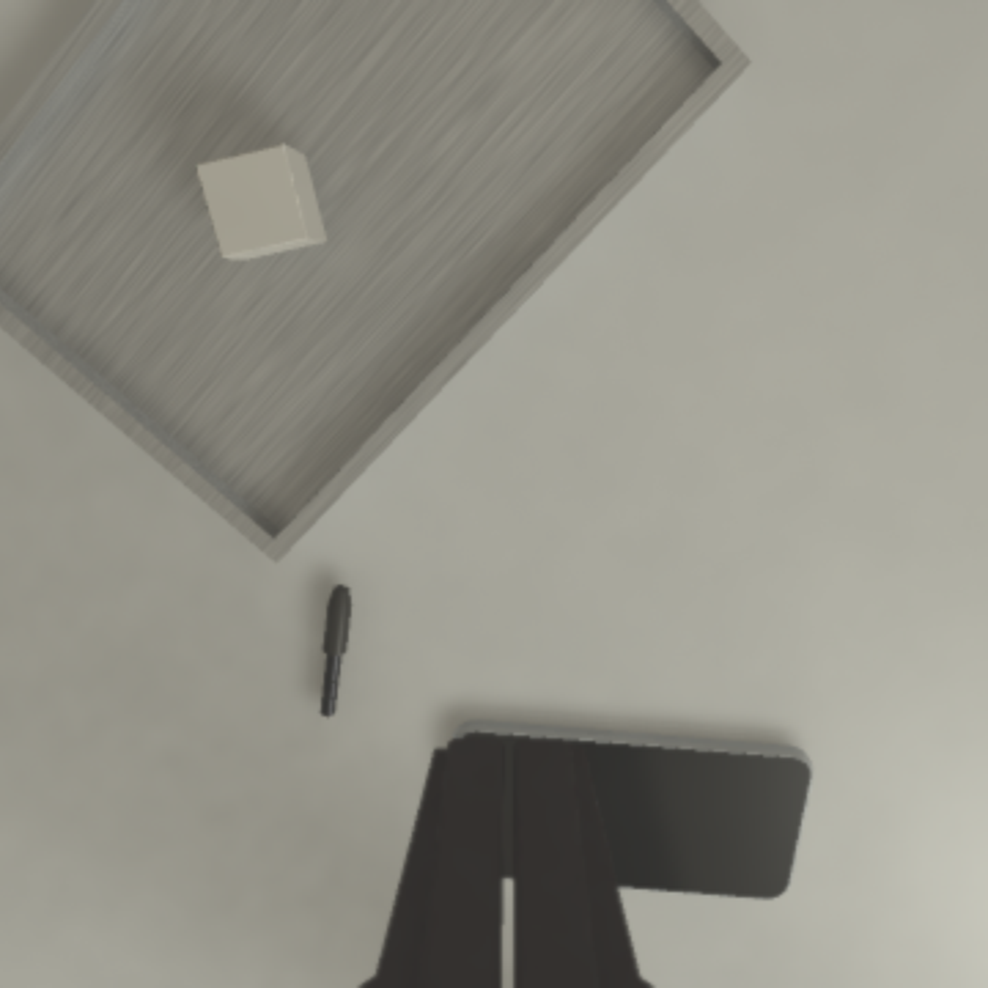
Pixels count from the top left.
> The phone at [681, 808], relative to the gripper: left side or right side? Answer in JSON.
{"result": "right"}
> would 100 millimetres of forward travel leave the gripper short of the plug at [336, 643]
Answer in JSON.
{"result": true}
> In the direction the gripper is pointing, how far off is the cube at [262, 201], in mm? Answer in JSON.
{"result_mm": 207}
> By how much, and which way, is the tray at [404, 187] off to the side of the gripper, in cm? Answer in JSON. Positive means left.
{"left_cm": 3.8}
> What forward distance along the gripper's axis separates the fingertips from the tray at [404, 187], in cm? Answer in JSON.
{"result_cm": 23.7}
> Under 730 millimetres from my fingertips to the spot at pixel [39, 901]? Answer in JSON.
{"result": true}
